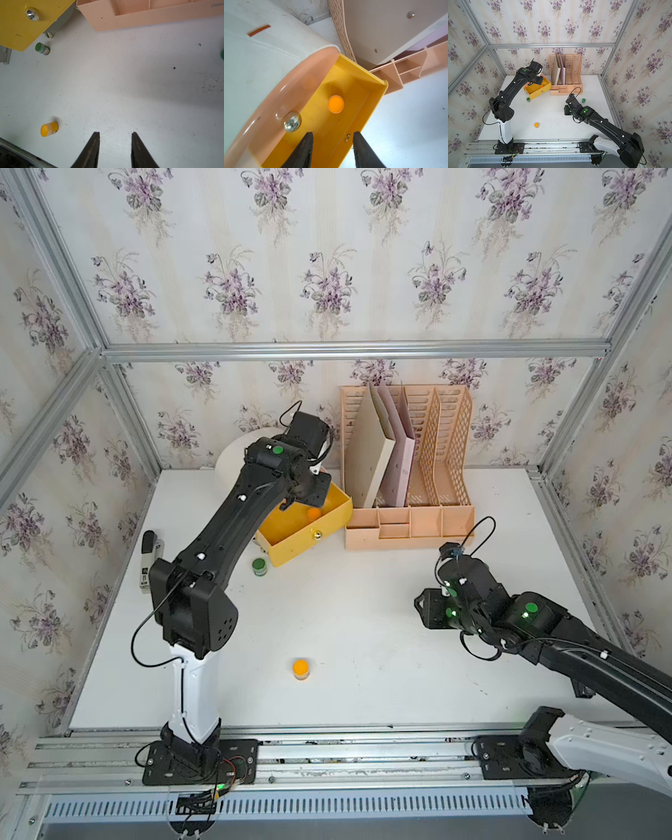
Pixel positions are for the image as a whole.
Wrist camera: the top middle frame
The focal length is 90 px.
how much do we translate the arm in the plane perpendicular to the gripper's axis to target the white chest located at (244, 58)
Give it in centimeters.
Left 8.1 centimetres; up 6.8 centimetres.
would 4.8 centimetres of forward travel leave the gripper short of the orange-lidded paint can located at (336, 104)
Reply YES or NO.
YES.
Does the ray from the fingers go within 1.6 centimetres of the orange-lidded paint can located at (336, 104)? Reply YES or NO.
NO.
